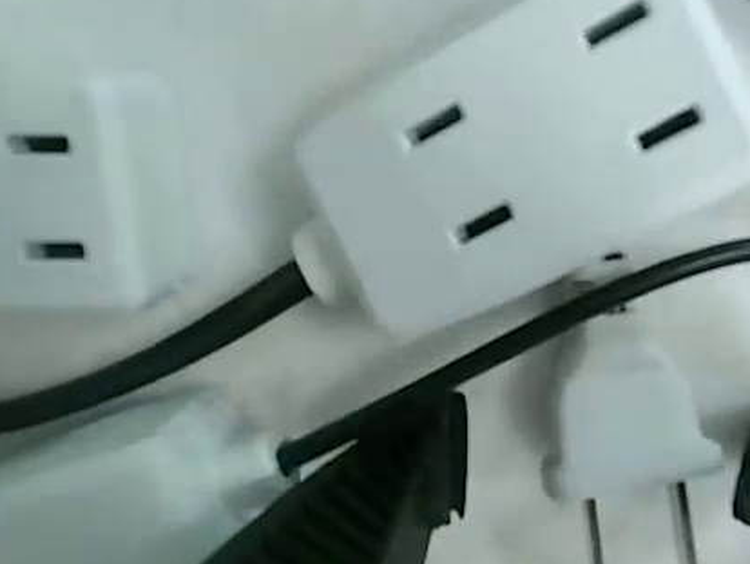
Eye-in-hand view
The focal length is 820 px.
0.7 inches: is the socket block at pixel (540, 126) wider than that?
yes
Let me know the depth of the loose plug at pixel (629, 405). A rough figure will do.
approximately 4 inches
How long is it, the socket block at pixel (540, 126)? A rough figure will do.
approximately 2 inches
